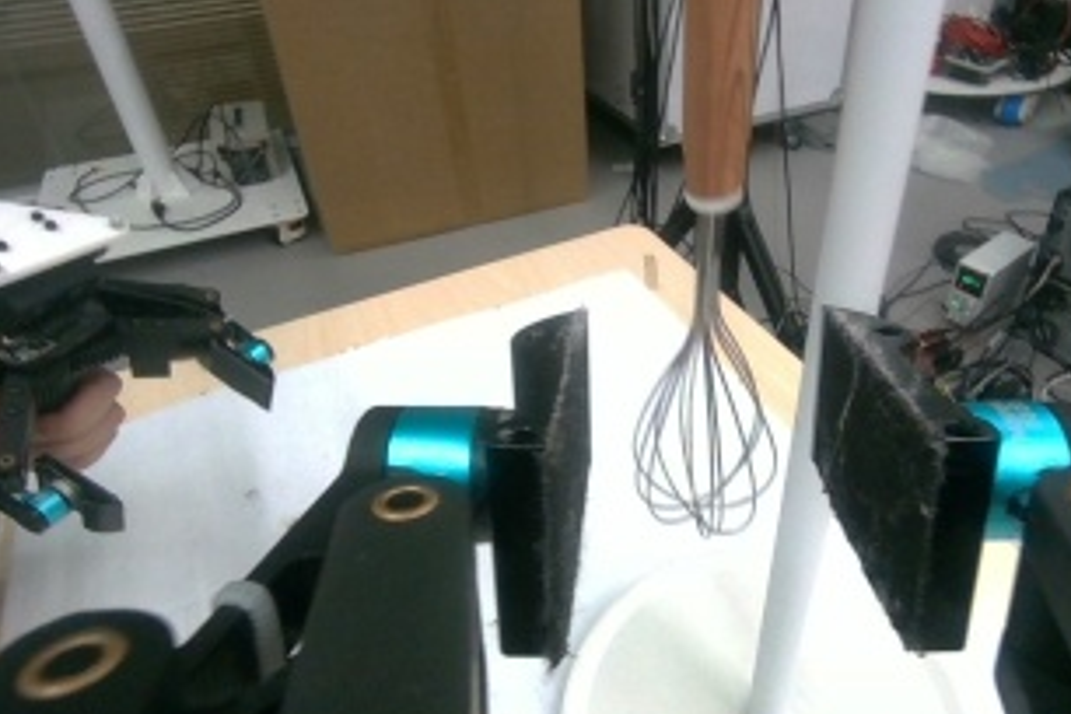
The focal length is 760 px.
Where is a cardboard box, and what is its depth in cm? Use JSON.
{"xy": [421, 19], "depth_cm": 176.7}
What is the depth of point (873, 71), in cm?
17.3
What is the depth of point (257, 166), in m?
2.123
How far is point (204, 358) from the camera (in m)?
0.395
